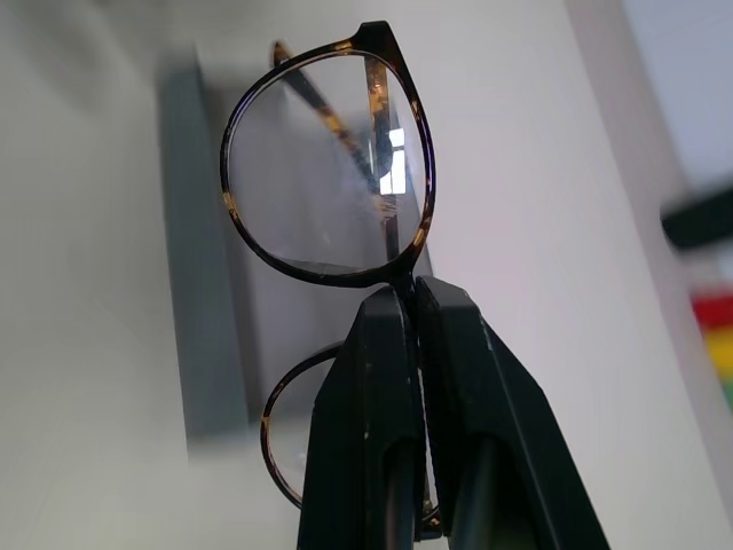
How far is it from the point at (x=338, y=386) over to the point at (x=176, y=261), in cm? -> Approximately 13.9 centimetres.
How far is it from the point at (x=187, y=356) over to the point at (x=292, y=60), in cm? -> Approximately 11.7 centimetres.
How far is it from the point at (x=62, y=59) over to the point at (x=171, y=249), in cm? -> Approximately 9.2 centimetres.
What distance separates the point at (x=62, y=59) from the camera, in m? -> Approximately 0.187 metres.
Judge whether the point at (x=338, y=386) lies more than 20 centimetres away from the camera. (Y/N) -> N.
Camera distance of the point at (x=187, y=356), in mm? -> Approximately 173 millimetres.
